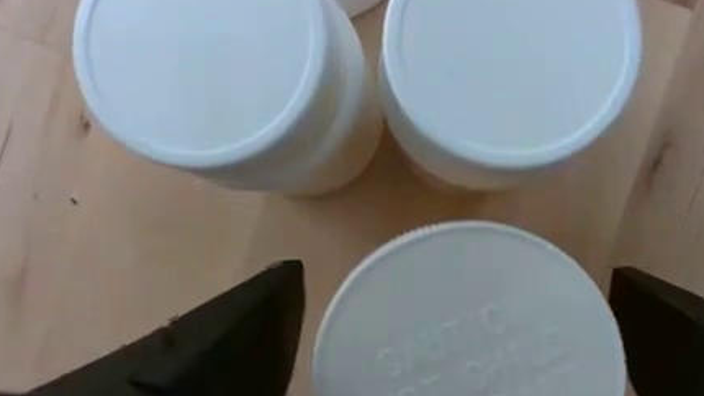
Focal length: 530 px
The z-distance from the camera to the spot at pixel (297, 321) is 10.4 centimeters.
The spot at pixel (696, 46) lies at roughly 13.3 centimeters from the camera.
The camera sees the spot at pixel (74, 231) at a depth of 15.4 centimeters.
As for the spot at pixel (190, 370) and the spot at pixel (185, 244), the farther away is the spot at pixel (185, 244).
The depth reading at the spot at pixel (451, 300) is 7.2 centimeters.
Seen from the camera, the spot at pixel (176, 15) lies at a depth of 7.5 centimeters.
